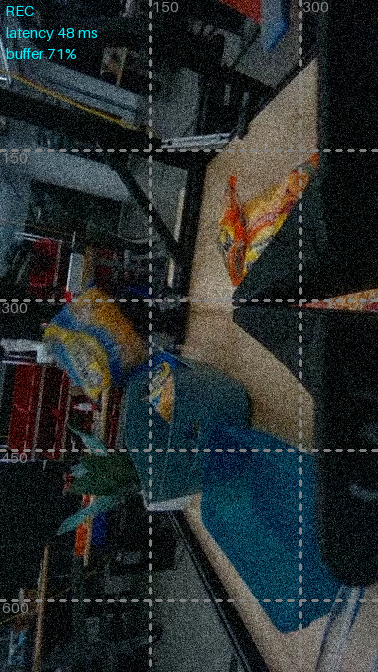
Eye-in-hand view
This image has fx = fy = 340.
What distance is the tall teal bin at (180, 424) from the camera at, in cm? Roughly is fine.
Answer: 42
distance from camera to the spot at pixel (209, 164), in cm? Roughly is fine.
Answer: 76
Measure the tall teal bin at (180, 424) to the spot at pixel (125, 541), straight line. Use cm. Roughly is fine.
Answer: 290
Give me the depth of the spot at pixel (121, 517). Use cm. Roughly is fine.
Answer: 276
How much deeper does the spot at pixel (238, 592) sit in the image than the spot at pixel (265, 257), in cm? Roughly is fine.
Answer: 37
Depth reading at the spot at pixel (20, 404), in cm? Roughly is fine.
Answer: 338
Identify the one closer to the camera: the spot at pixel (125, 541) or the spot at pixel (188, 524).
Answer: spot at pixel (188, 524)
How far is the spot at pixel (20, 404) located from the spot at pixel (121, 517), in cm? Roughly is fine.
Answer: 151
